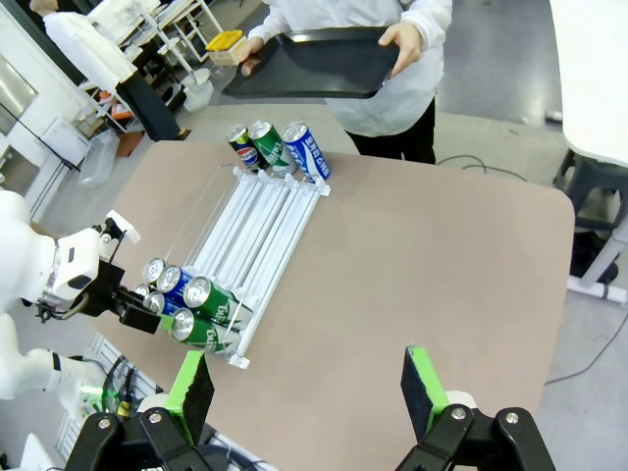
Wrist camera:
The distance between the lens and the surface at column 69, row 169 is 11.3 ft.
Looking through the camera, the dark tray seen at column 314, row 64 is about 2.0 ft away.
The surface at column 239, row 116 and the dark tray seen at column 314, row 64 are 6.8 ft apart.
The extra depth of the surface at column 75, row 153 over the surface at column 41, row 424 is 4.3 ft.
